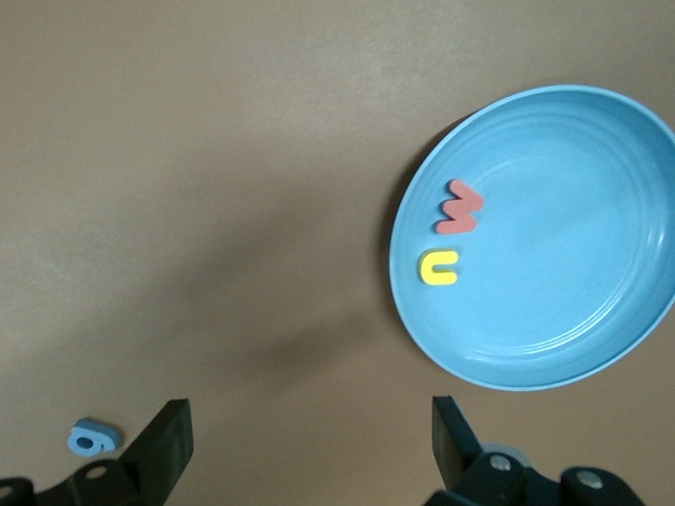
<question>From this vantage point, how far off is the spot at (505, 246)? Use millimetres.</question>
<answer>The depth is 273 mm.</answer>
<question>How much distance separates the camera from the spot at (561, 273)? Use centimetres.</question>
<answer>Around 28.0 cm.</answer>
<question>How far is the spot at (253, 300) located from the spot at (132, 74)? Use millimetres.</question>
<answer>Around 156 mm, point to point.</answer>
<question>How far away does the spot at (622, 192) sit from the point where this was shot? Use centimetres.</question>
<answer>I'd say 26.4 cm.</answer>
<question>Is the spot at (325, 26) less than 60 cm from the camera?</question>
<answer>yes</answer>
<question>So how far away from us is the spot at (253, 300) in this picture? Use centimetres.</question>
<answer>Roughly 27.7 cm from the viewpoint.</answer>
